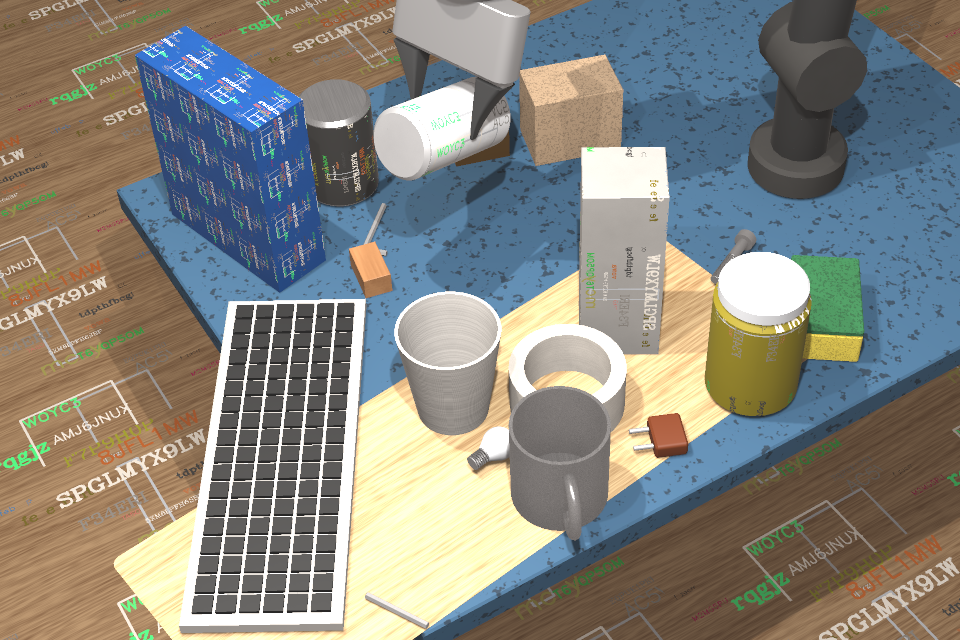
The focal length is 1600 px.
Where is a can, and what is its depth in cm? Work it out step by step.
Location: (341, 141)
Endpoints: (331, 80), (353, 203)
Span in pixels = √((353 - 331)² + (203 - 80)²) = 125 px
Physical span ≈ 12.5 cm
Depth = focal length · physical span / span in pixels = 1600 · 12.5 / 125 = 160.0 cm
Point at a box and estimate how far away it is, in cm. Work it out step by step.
Location: (233, 156)
Endpoints: (210, 41), (267, 283)
Span in pixels = √((267 - 210)² + (283 - 41)²) = 249 px
Physical span ≈ 23.5 cm
Depth = focal length · physical span / span in pixels = 1600 · 23.5 / 249 = 151.0 cm
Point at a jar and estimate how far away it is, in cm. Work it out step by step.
Location: (757, 333)
Endpoints: (743, 414), (770, 253)
Span in pixels = √((770 - 743)² + (414 - 253)²) = 163 px
Physical span ≈ 14.6 cm
Depth = focal length · physical span / span in pixels = 1600 · 14.6 / 163 = 143.3 cm
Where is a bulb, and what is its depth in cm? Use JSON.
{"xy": [491, 448], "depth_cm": 136.4}
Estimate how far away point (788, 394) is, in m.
1.396
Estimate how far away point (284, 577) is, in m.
1.287
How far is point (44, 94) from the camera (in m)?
2.779
